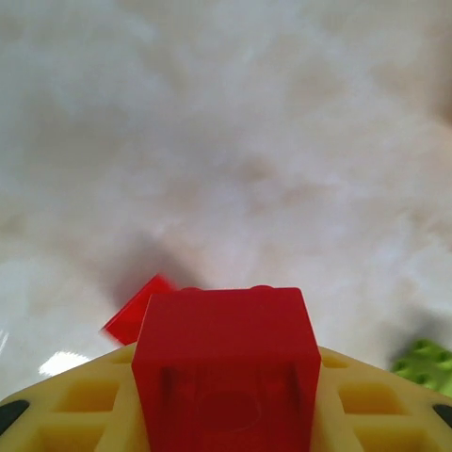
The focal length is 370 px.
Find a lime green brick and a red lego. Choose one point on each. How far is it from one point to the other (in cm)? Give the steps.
Lime green brick: at (428, 364), depth ≈ 19.1 cm
Red lego: at (226, 364), depth ≈ 6.6 cm
Difference across the image ≈ 11.5 cm
Depth difference = 19.1 − 6.6 = 12.5 cm
Distance = √(difference across the image² + depth difference²) = √(11.5² + 12.5²) = 17.0 cm
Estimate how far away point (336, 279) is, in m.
0.194
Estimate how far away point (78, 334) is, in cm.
16.7
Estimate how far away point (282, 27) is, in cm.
17.7
